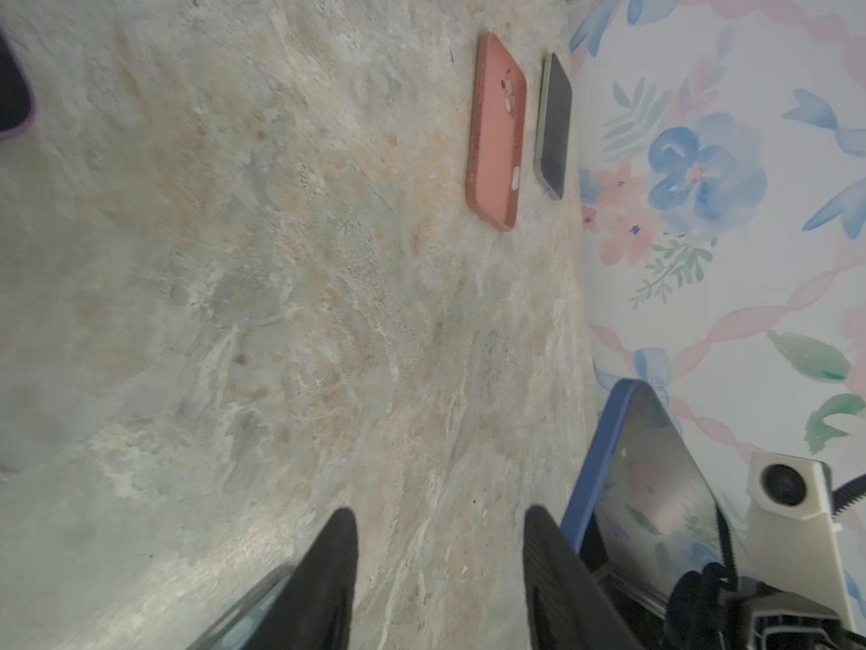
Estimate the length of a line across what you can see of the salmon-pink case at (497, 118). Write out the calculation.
True span ≈ 15.6 cm
Edge pixels: (489, 224), (504, 46)
Span in the image = √((504 − 489)² + (224 − 46)²) = 179 px
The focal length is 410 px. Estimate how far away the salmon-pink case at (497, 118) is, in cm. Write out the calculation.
Distance = focal length × true span / span in the image = 410 × 15.6 / 179 = 35.7 cm
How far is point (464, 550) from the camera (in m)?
0.317
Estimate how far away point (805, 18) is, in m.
0.479
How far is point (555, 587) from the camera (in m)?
0.070
